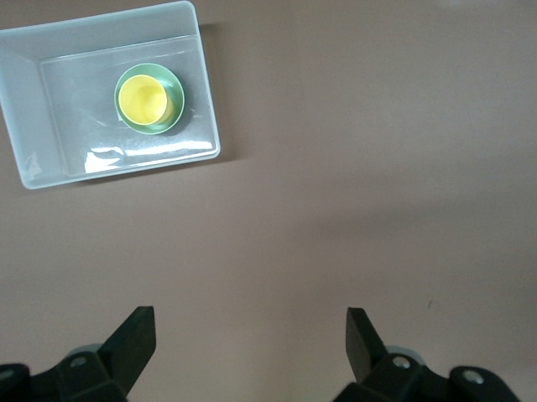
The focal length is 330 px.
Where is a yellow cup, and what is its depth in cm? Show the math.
Position in the image: (144, 100)
Endpoints: (123, 113), (165, 89)
Size in the image = sqrt((165 - 123)**2 + (113 - 89)**2) = 48 px
True size ~ 7.8 cm
Depth = focal length * true size / size in the image = 330 * 7.8 / 48 = 53.6 cm
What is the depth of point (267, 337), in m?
0.664
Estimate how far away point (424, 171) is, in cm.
63.2
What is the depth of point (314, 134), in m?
0.616
